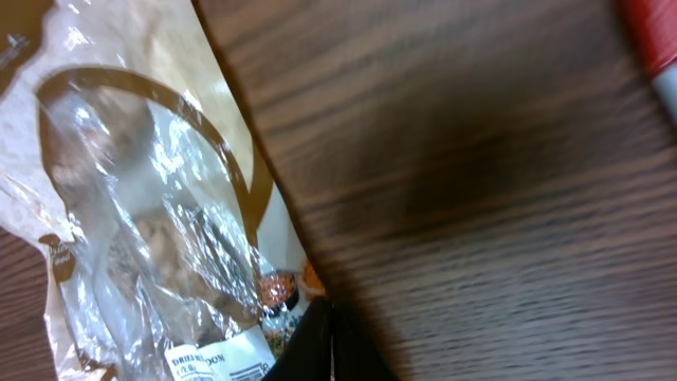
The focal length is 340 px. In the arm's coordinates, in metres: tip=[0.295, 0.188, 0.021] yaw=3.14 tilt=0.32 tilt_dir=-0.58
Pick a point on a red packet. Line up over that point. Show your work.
Red packet: at (655, 43)
Where the gripper would land: (356, 268)
Gap right in the picture ≈ 0.070 m
Gap up in the picture ≈ 0.071 m
Picture right, in the arm's axes = (cos(yaw), sin(yaw)) = (cos(3.14), sin(3.14)) = (-1.000, 0.002)
Picture up, in the arm's axes = (-sin(yaw), cos(yaw)) = (-0.002, -1.000)
Move = gap right × picture right + gap up × picture up = 0.070 × (-1.000, 0.002) + 0.071 × (-0.002, -1.000) = (-0.070, -0.071) m
New position = tip + move = (0.295, 0.188) + (-0.070, -0.071) = (0.225, 0.117) m
Length of the move = √((-0.070)² + (-0.071)²) = 0.100 m
Lined up before the move (within 0.02 m)? 0.100 ≥ 0.02, so no
